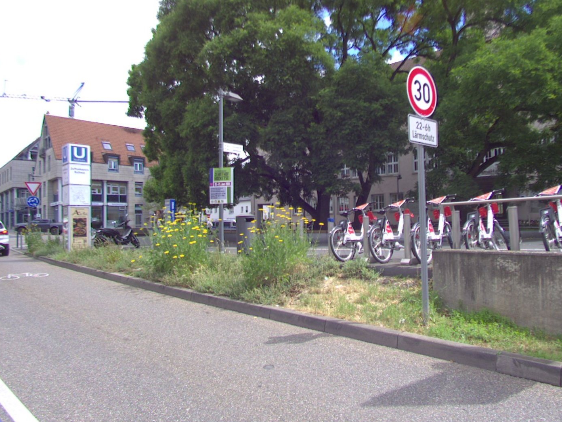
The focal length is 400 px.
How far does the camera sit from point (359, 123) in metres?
15.2

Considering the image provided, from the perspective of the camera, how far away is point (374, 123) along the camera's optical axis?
53.9 ft

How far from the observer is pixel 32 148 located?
7082 centimetres

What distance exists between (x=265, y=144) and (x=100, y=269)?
8.36m

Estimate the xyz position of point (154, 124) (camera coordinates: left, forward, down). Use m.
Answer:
(6.72, 21.88, -4.49)

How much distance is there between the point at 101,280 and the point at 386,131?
36.8ft

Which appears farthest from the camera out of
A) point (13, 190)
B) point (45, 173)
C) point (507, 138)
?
point (13, 190)

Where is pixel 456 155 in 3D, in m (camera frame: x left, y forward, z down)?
(-8.14, 18.31, -2.49)

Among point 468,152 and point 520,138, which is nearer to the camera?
point 520,138

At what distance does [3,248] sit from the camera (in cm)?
1725

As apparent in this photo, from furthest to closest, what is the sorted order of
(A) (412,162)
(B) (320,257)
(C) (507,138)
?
1. (A) (412,162)
2. (C) (507,138)
3. (B) (320,257)

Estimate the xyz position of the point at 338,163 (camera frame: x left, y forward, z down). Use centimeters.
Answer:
(-235, 1605, -183)

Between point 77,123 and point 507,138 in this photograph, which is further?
point 77,123

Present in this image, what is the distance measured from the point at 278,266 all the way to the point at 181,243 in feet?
8.34

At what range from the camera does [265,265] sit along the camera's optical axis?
6479mm

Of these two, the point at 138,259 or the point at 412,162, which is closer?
the point at 138,259

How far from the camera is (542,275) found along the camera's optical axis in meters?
4.45

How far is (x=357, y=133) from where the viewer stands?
1552 cm

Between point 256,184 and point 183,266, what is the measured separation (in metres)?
11.8

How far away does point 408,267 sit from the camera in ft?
19.6

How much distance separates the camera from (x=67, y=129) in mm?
61079

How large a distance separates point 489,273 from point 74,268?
35.8 feet

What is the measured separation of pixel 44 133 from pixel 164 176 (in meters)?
48.1
